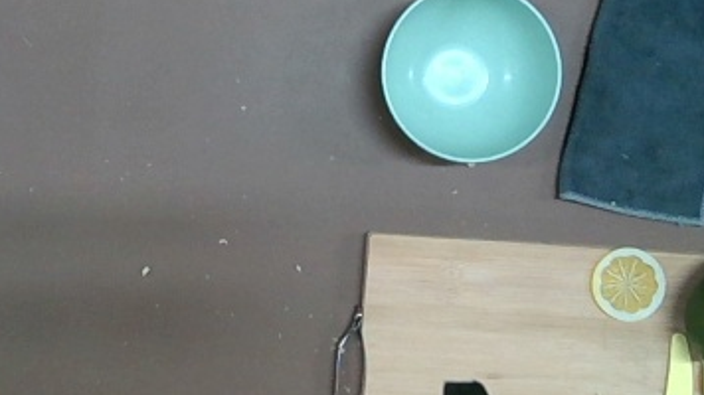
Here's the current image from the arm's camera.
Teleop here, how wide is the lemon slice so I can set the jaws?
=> 2.3 inches, roughly.
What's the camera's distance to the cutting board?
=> About 23.8 inches from the camera.
